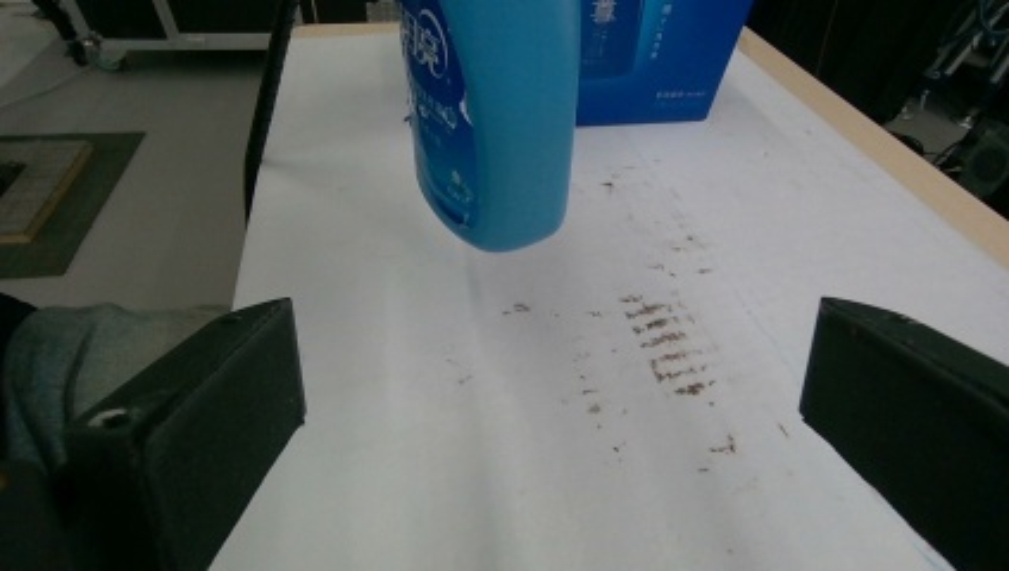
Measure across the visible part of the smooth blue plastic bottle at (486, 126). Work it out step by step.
Physical size ≈ 5.5 cm
Edges: (412, 126), (572, 126)
Size in the image = 572 − 412 = 160 px
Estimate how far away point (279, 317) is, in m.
0.085
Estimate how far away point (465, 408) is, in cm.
25.5
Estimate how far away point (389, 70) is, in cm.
50.3
